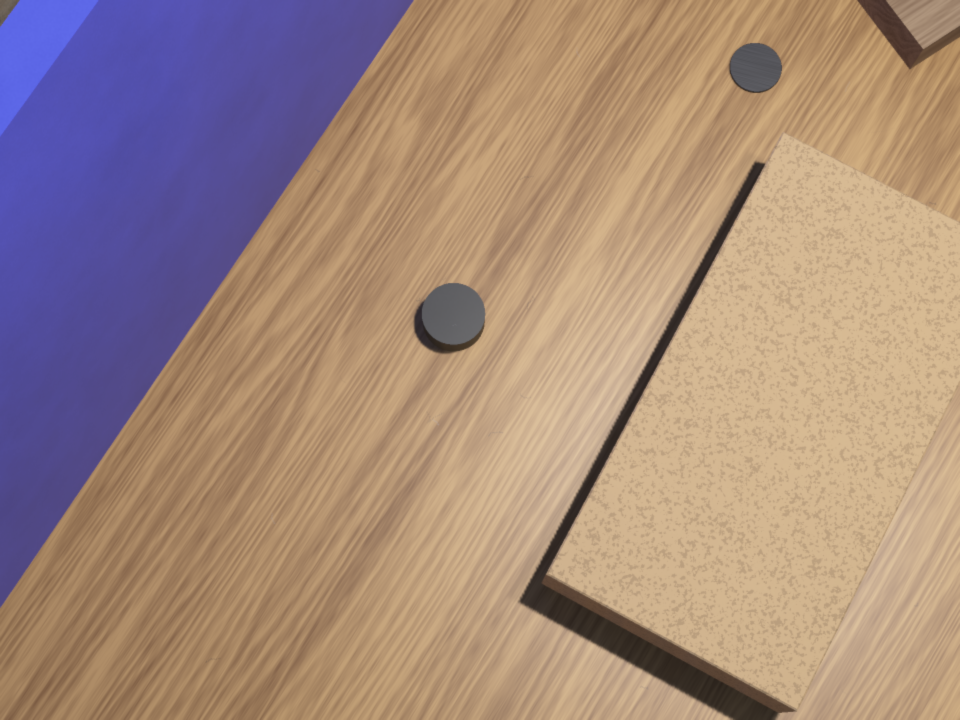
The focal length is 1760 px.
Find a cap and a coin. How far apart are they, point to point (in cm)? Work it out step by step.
Cap: at (453, 317), depth ≈ 81.8 cm
Coin: at (755, 67), depth ≈ 86.0 cm
Difference in the image plane ≈ 19.2 cm
Depth difference = 86.0 - 81.8 = 4.2 cm
Distance = √(difference in the image plane² + depth difference²) = √(19.2² + 4.2²) = 19.7 cm
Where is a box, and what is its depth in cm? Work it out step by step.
Pixel: (776, 429)
Edges: (666, 651), (909, 197)
Size in pixels = √((909 - 666)² + (651 - 197)²) = 515 px
Actual size ≈ 23.3 cm
Distance from the camera = focal length × actual size / size in pixels = 1760 × 23.3 / 515 = 79.6 cm
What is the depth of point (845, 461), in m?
0.774
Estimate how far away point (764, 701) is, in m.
0.782
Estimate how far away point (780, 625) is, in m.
0.759
